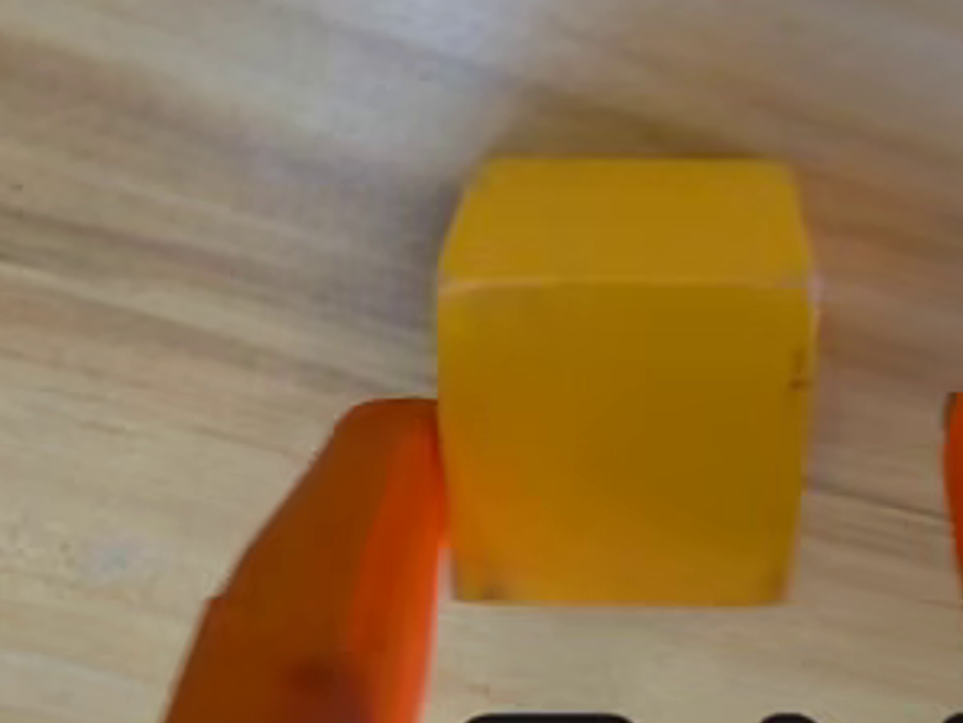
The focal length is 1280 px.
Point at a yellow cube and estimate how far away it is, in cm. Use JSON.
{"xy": [627, 306], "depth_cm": 12.3}
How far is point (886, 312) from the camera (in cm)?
16.9
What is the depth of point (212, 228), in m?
0.16
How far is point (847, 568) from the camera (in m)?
0.19
